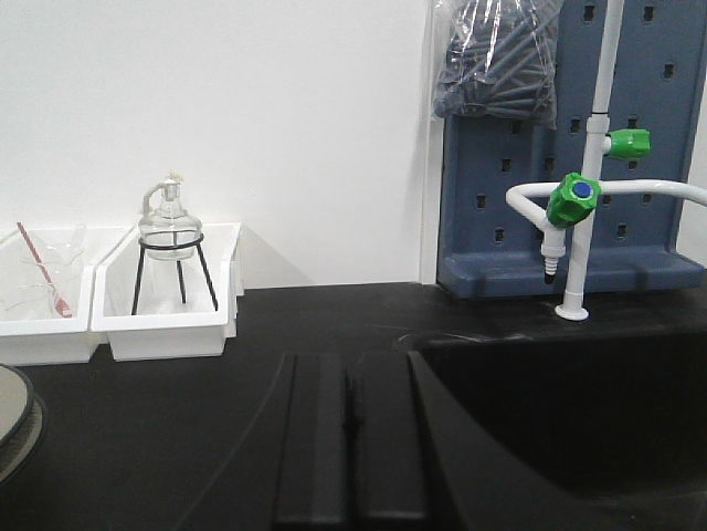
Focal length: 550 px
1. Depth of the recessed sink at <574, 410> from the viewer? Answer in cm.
Approximately 75.1 centimetres.
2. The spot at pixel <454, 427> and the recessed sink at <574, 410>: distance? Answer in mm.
Estimated: 748 millimetres.
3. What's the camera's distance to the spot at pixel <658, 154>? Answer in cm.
The camera is 85.7 centimetres from the spot at pixel <658, 154>.
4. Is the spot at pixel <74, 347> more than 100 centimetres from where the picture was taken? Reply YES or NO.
NO.
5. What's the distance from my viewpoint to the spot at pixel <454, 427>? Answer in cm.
Around 8.7 centimetres.
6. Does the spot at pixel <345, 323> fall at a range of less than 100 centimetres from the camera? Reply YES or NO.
YES.
